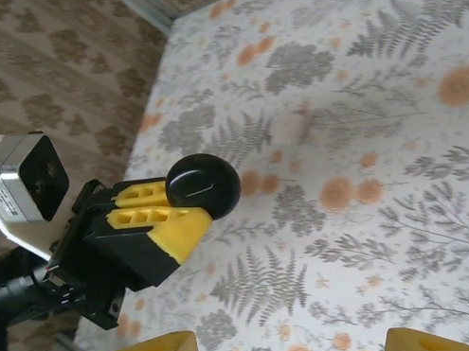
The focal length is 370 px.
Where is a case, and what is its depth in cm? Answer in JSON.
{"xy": [204, 186], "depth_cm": 23.3}
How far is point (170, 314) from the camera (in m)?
0.549
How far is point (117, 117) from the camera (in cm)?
80.8
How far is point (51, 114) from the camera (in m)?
0.708
